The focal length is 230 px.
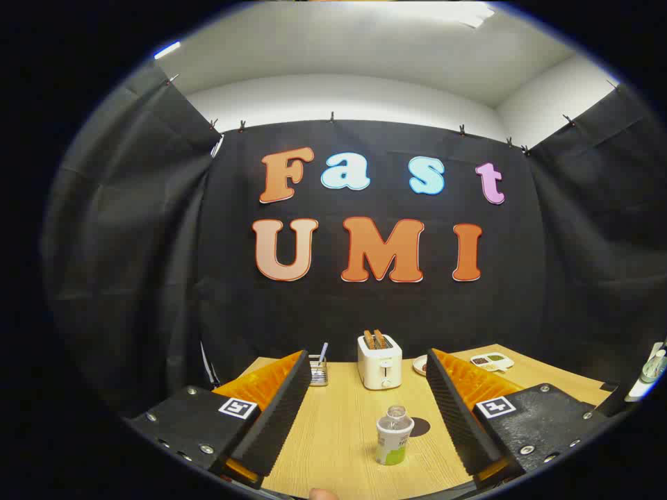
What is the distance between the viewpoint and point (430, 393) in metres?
0.501

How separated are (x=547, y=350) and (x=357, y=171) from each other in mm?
1586

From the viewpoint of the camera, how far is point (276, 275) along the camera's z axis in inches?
37.99

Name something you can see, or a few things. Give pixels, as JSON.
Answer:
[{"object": "bottle", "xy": [394, 435]}, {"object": "table", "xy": [337, 430]}]

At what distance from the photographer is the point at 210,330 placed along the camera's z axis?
904 mm

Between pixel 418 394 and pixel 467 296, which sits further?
pixel 467 296

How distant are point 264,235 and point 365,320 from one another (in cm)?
61.4

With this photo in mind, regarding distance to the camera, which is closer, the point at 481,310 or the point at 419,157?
the point at 481,310

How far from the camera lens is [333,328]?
35.89 inches

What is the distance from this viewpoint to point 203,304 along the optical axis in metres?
0.932

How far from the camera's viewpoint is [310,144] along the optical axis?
1093mm

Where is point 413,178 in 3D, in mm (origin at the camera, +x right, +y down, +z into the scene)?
(380, -411, 1017)

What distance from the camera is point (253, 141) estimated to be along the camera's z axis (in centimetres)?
113.0

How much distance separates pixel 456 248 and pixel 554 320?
82.3 centimetres

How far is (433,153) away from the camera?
105.4 cm

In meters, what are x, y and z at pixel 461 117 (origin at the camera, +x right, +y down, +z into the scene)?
(0.917, -1.200, 1.259)

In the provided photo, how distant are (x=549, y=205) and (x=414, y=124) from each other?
1021 mm
